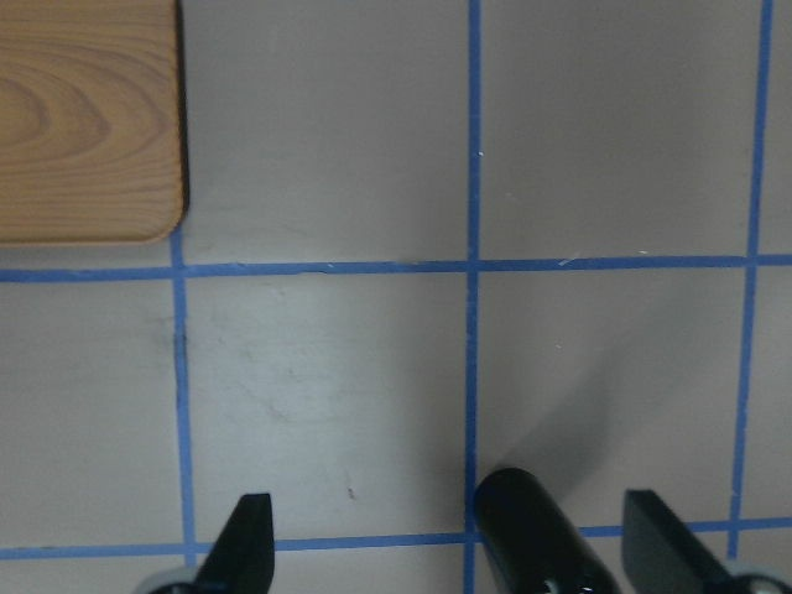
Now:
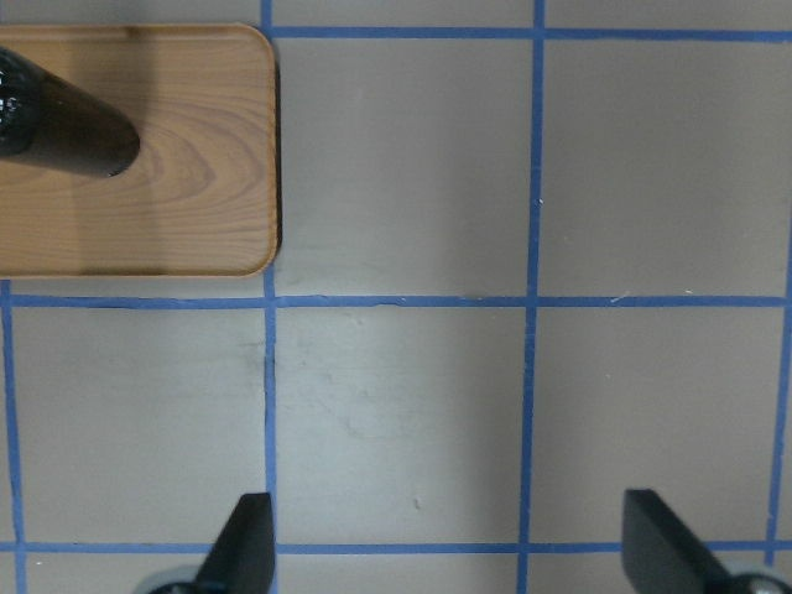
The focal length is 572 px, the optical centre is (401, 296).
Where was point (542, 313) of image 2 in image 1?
[485, 279]
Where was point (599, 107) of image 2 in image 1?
[542, 48]
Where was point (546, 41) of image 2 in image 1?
out of view
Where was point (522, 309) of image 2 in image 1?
[463, 275]
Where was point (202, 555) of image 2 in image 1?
[111, 558]
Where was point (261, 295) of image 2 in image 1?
[168, 263]
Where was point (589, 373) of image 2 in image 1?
[537, 343]
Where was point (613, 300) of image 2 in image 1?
[561, 262]
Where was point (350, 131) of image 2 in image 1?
[265, 76]
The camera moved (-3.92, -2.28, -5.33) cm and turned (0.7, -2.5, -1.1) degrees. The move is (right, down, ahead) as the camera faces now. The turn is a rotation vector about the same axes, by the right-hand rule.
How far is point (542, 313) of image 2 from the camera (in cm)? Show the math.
Same point in image 1: (485, 279)
Lens distortion: small
Corrected for the turn = (485, 279) rotated by (-0.7, 2.5, 1.1) degrees = (511, 288)
Parallax in x = 511 − 542 = -31 px
Pixels from centre = 511 − 401 = 110 px
Depth = (focal length × move right − pixels from centre × move ahead) ÷ parallax = (572 × (-3.92) − 110 × (-5.33)) ÷ (-31) = (-2242.24 − (-586.3)) ÷ (-31) = -1655.94 ÷ (-31) = 53.4 cm
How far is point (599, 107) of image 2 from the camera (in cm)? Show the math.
Same point in image 1: (542, 48)
Lens distortion: small
Corrected for the turn = (542, 48) rotated by (-0.7, 2.5, 1.1) degrees = (573, 56)
Parallax in y = 56 − 107 = -51 px
Pixels from centre = 56 − 296 = -240 px
Depth = (focal length × move down − pixels from centre × move ahead) ÷ parallax = (572 × (-2.28) − (-240) × (-5.33)) ÷ (-51) = (-1304.16 − 1279.2) ÷ (-51) = -2583.36 ÷ (-51) = 50.7 cm
